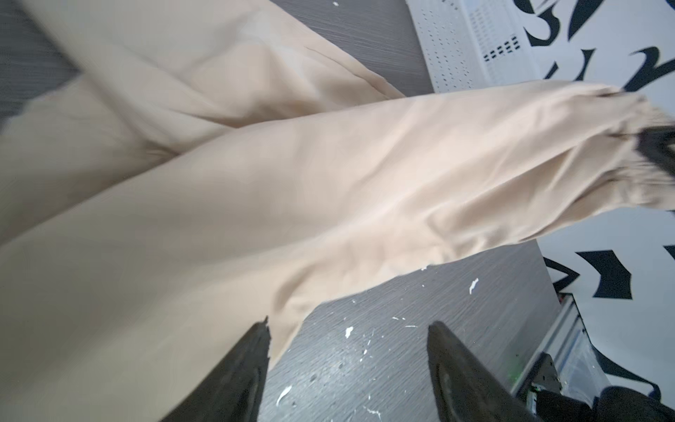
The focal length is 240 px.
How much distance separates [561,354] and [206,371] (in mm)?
619

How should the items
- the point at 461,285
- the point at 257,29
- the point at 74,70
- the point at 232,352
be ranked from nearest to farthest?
the point at 232,352
the point at 74,70
the point at 257,29
the point at 461,285

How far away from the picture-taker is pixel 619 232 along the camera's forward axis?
478mm

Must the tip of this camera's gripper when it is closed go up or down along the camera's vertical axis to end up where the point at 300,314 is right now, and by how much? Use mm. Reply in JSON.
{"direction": "down", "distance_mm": 45}

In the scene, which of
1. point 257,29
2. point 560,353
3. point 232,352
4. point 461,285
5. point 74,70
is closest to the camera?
point 232,352

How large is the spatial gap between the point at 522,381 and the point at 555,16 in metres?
0.67

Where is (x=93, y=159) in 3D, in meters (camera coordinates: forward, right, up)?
(0.168, -0.180, 0.029)

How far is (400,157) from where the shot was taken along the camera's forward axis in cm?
18.1

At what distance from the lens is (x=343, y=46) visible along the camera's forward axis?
1.123 ft

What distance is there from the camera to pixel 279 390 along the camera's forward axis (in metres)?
0.20

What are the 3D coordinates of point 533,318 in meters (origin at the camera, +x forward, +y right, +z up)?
(0.442, 0.353, -0.203)

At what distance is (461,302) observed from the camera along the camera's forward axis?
346 millimetres

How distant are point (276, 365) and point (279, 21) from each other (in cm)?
33.2

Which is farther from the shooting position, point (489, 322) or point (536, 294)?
point (536, 294)

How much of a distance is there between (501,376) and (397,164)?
1.221 feet

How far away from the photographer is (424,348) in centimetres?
29.0

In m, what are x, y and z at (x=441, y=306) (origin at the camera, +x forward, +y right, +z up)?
(0.322, 0.132, -0.132)

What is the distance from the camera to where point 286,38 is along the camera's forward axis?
27.0cm

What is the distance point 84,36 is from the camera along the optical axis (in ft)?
0.57

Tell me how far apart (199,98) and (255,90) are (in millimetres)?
47

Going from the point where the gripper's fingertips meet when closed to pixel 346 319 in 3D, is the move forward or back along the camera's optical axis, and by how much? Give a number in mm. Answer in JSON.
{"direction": "forward", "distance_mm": 150}

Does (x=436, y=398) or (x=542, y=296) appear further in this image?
(x=542, y=296)

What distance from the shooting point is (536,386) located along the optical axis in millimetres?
368

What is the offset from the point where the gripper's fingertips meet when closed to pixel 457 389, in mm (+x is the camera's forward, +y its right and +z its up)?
(-23, 35, -2)

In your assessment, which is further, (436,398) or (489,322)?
(489,322)

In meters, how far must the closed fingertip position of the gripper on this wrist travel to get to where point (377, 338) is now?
0.19

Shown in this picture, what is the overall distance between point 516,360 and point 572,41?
592 mm
